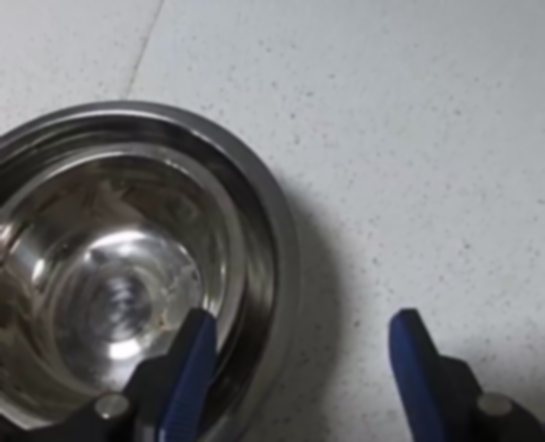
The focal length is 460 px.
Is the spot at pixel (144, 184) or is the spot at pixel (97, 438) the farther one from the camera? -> The spot at pixel (144, 184)
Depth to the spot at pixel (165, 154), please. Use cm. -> 19.4 centimeters
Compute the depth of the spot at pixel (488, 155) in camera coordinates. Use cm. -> 25.8 centimeters
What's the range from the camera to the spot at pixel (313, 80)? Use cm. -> 29.8 centimeters
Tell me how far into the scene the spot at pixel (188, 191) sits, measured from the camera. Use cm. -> 18.9 centimeters
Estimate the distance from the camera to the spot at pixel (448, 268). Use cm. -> 21.5 centimeters
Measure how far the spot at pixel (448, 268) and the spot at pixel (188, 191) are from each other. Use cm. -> 13.1 centimeters
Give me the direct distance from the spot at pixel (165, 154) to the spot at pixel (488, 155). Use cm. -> 19.2 centimeters
